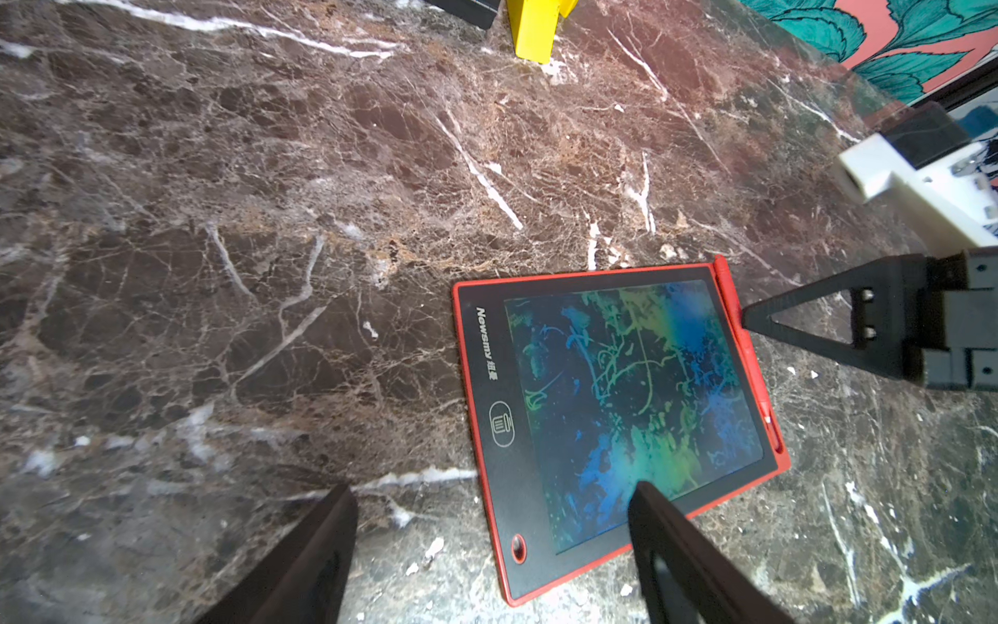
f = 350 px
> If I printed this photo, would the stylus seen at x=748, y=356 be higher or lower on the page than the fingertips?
higher
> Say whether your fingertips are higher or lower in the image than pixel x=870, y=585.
higher
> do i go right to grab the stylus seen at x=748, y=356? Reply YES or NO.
YES
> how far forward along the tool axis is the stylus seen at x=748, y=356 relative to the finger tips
147 mm
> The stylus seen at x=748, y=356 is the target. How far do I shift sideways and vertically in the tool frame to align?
right: 187 mm, down: 59 mm
